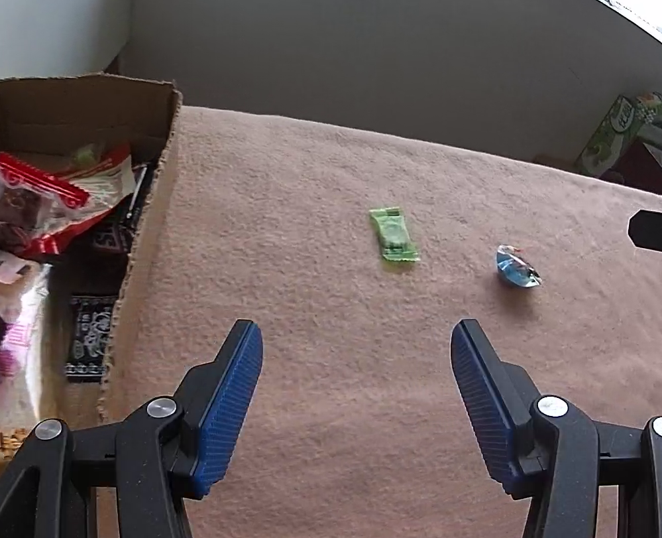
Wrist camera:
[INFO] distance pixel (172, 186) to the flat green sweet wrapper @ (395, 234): 0.152 meters.
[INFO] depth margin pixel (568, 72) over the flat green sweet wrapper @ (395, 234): 0.447 meters.
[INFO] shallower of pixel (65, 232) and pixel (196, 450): Pixel (196, 450).
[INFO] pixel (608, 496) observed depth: 0.182 meters.
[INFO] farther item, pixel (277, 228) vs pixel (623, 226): Pixel (623, 226).
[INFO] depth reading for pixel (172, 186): 0.247 meters.
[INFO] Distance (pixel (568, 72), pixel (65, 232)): 0.952 meters.
